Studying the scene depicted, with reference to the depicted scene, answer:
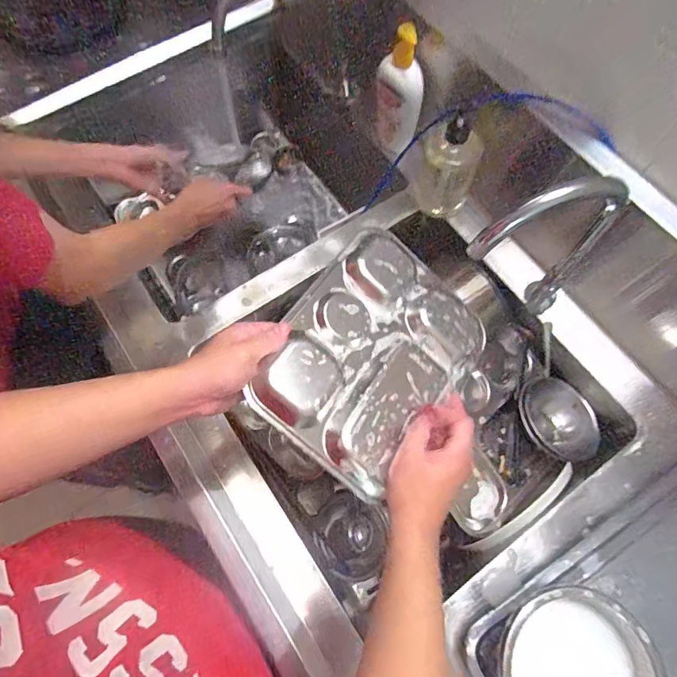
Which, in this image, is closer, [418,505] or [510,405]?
[418,505]

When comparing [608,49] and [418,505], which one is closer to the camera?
[418,505]

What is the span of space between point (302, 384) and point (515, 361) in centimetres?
45.3

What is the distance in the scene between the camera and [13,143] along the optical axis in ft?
2.079

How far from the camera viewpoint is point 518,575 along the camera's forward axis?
59.7 cm

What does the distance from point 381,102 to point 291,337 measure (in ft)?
1.747

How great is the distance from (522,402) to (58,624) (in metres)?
0.680

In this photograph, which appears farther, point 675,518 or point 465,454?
point 675,518

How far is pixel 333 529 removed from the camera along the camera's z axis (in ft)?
2.606

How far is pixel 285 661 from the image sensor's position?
0.543 m

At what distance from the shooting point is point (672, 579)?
599mm

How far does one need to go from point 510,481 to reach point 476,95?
575mm

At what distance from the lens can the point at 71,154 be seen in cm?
67.8

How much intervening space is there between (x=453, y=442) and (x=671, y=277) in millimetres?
580

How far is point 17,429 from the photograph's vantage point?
392 millimetres

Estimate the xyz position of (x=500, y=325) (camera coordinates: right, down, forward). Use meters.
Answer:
(0.285, -0.023, 0.792)

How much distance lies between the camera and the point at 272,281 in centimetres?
74.3

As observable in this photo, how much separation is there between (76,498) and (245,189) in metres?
0.514

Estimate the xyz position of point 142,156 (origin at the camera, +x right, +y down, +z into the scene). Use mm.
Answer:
(-318, -295, 731)

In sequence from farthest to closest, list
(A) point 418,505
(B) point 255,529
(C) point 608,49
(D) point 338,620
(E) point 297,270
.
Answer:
(C) point 608,49 → (E) point 297,270 → (B) point 255,529 → (D) point 338,620 → (A) point 418,505

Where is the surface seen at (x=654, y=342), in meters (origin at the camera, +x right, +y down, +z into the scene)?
(0.586, 0.008, 0.836)

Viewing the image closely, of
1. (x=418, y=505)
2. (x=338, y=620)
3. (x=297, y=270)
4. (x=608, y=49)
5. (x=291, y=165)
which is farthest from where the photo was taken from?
(x=291, y=165)

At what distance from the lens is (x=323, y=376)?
0.481 metres
